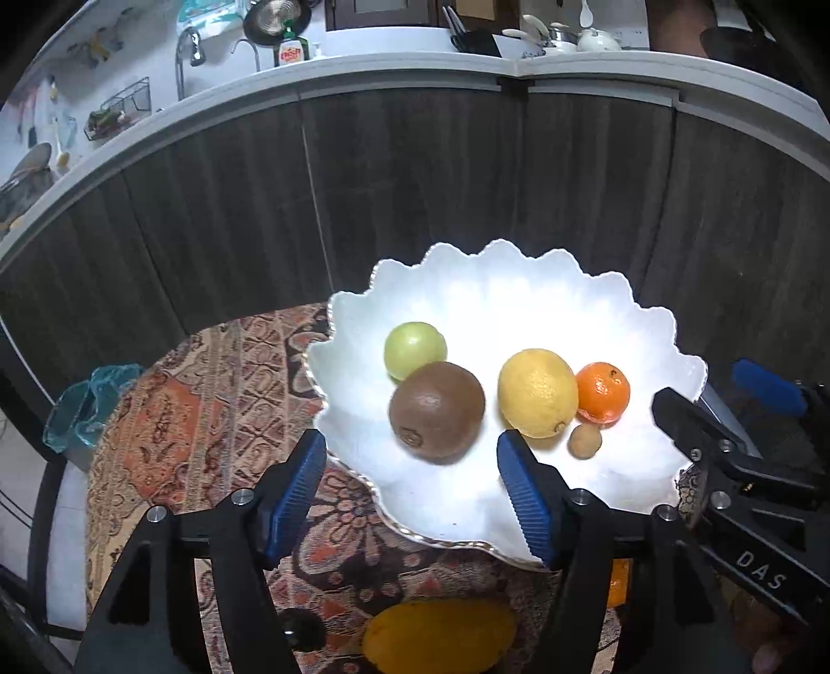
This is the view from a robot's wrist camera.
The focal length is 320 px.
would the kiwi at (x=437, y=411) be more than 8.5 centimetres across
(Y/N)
N
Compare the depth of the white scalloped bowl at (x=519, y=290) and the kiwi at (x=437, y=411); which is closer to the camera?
kiwi
